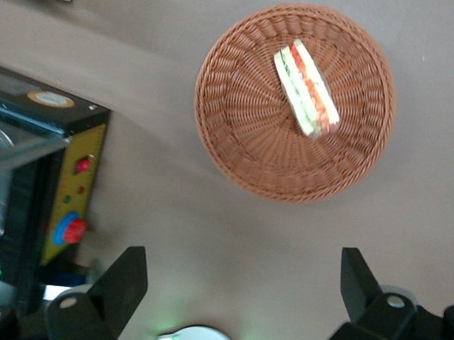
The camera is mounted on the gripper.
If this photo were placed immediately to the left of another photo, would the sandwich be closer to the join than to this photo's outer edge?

yes

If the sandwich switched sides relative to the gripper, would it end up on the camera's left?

yes

